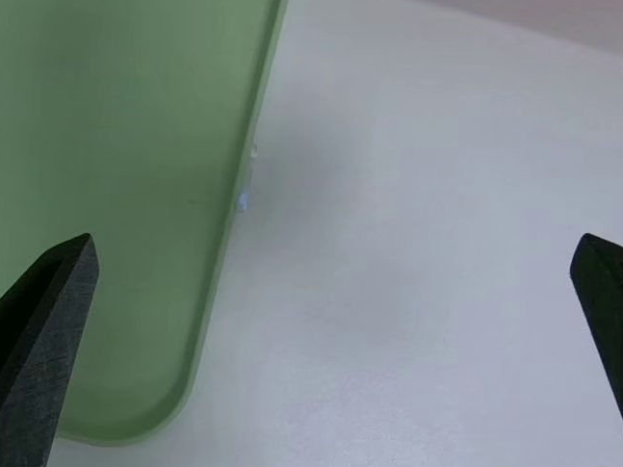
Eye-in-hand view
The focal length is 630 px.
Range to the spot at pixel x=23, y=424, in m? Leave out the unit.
0.081
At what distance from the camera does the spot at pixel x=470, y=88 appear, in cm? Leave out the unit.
30.2
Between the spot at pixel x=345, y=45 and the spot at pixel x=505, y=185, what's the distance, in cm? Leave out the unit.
9.8
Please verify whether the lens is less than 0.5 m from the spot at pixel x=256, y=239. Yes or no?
Yes.
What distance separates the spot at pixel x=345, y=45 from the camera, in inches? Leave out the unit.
11.6
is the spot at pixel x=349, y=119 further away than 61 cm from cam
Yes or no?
No.
